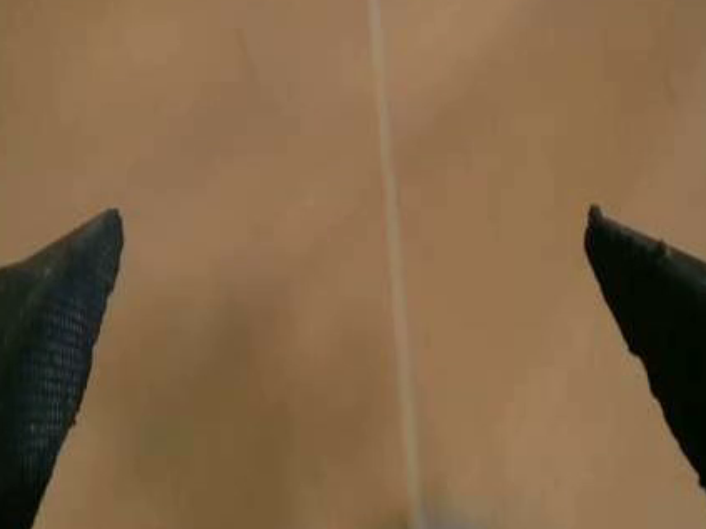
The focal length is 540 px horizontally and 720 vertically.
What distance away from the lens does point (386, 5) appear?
1.369 ft

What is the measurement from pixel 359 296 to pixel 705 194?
0.28m

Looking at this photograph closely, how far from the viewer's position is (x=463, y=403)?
0.32 m

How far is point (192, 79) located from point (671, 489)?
13.81 inches

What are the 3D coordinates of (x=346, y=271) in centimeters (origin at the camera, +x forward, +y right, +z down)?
(33.4, -0.5, 0.3)

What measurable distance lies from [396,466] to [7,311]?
0.813 ft

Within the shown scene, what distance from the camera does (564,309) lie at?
362 millimetres

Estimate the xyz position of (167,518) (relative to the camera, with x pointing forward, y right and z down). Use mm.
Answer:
(267, -93, 95)

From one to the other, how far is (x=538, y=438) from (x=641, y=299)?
0.764ft

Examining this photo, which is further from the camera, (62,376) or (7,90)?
(7,90)

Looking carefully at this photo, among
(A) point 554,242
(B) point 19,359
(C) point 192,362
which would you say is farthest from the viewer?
(A) point 554,242

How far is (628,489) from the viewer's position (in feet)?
1.09

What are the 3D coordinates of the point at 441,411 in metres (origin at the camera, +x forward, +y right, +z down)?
(0.319, 0.049, 0.062)

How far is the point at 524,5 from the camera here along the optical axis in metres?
0.45

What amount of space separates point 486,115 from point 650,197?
0.13 meters

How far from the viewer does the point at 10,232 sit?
0.29m

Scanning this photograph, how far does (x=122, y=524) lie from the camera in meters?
0.26

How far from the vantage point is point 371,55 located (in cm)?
39.7

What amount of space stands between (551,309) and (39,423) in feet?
1.07

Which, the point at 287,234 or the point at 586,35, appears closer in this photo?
the point at 287,234

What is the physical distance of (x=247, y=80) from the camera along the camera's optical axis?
1.194 feet

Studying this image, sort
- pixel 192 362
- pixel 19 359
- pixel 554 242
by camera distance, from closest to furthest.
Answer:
pixel 19 359 → pixel 192 362 → pixel 554 242
